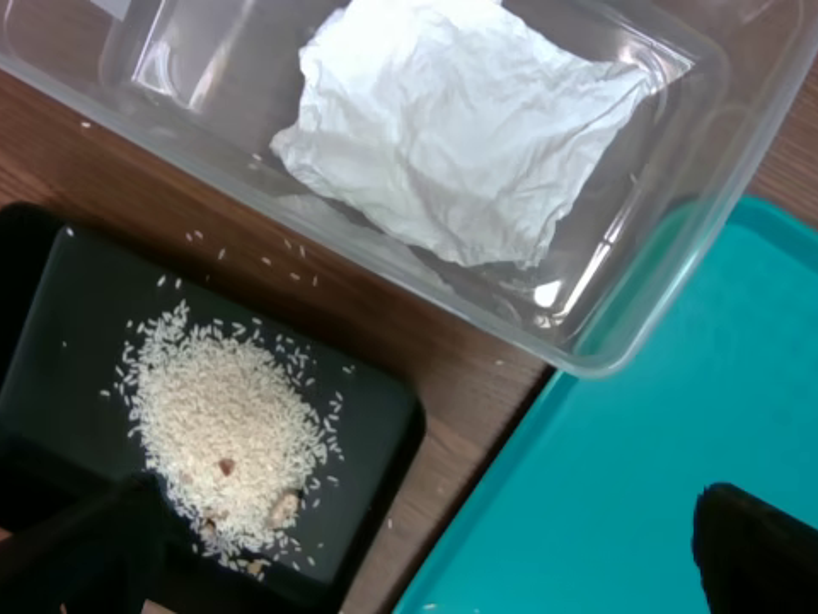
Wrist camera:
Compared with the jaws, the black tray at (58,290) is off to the left.
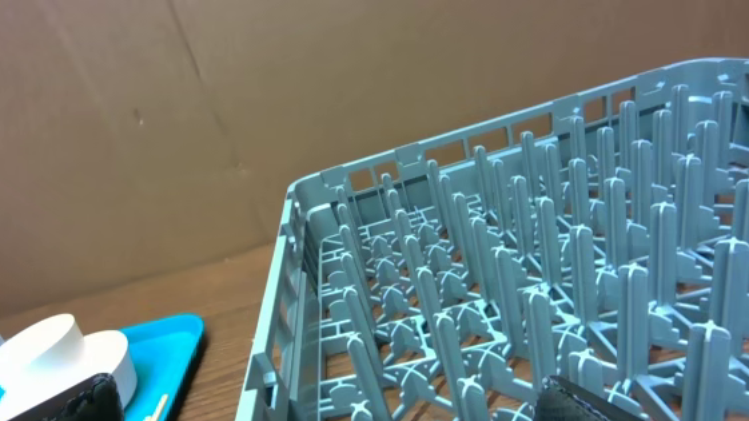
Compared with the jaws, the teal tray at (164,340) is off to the left.
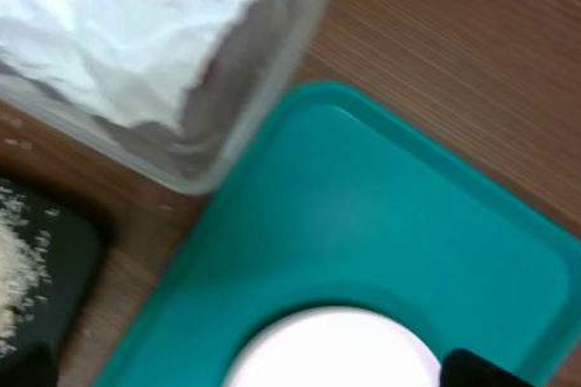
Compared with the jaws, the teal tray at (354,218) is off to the right.
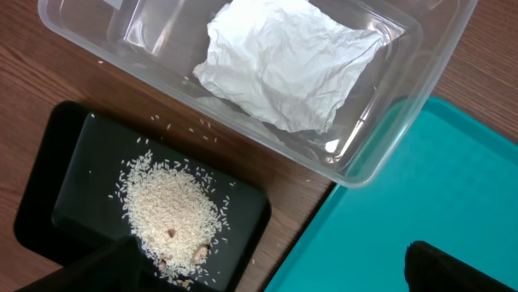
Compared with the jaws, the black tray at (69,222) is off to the left.
